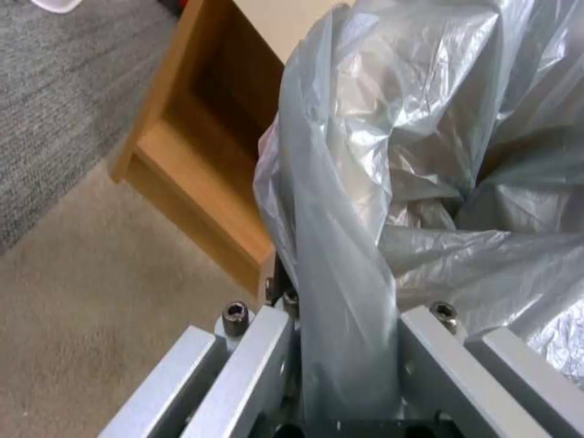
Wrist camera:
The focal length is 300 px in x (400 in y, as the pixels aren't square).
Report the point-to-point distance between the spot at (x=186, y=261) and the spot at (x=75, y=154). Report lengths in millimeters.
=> 191 millimetres
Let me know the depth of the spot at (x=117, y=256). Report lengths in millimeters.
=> 397 millimetres
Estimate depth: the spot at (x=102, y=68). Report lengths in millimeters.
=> 523 millimetres
